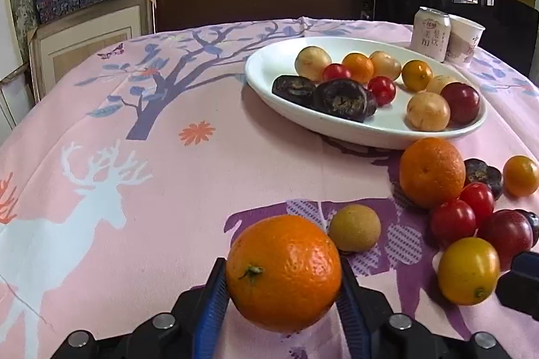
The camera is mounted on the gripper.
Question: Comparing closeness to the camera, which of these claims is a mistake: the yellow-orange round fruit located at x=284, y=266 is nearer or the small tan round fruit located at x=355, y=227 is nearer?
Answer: the small tan round fruit is nearer

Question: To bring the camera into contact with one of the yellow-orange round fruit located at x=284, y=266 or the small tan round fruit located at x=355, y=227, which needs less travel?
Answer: the yellow-orange round fruit

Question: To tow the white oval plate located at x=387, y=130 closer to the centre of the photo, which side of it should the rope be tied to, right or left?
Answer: left

